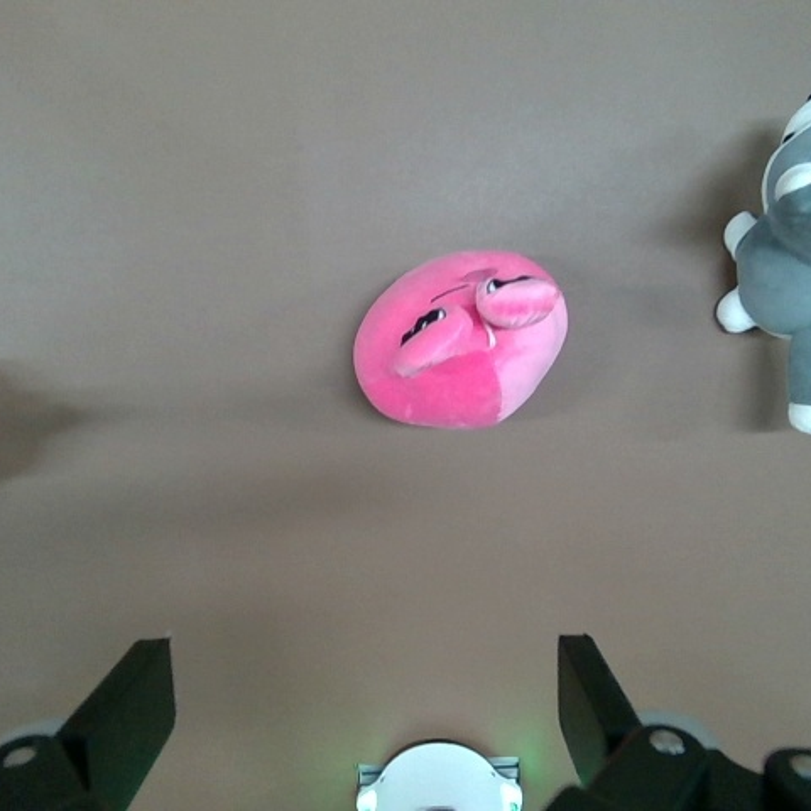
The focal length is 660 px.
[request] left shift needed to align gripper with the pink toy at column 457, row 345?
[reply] No
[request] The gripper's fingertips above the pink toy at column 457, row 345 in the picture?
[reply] No
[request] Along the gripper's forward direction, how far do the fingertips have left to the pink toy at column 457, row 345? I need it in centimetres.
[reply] Approximately 33.3 cm
